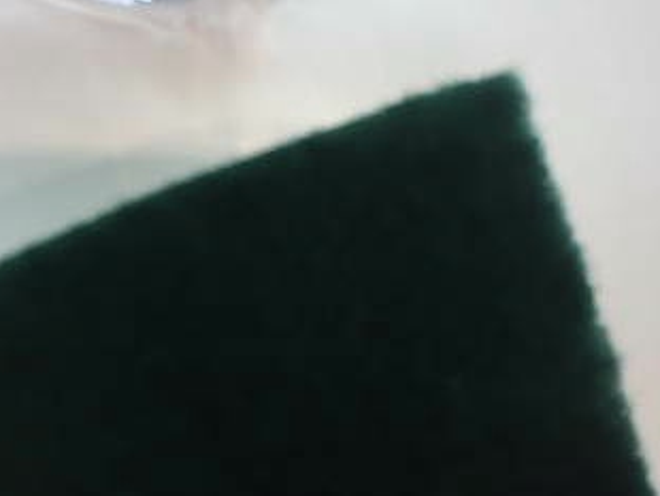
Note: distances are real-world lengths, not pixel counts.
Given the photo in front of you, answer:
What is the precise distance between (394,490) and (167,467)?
0.020 meters

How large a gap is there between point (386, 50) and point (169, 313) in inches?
2.38

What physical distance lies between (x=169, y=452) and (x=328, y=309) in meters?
0.018

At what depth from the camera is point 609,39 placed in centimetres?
13.8

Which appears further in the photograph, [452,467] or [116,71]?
[116,71]

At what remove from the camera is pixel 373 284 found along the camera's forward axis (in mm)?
86

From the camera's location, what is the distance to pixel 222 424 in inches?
3.22

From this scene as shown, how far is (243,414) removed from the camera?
0.082m

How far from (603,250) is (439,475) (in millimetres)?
53

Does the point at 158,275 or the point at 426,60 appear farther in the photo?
the point at 426,60

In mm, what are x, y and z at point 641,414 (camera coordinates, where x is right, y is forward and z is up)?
(40, 124, -21)

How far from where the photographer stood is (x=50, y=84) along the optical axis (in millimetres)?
115

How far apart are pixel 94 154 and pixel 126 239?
0.116 ft

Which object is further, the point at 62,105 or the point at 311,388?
the point at 62,105

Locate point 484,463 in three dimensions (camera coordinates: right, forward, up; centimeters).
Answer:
(1.4, 9.0, -2.0)

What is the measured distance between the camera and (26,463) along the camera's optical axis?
84 mm

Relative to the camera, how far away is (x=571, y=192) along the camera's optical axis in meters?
0.130

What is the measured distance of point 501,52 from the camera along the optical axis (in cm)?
13.3

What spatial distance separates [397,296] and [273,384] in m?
0.014

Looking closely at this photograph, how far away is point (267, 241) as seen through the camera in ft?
0.273

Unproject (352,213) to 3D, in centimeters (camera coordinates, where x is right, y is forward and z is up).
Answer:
(0.2, 8.5, 0.3)
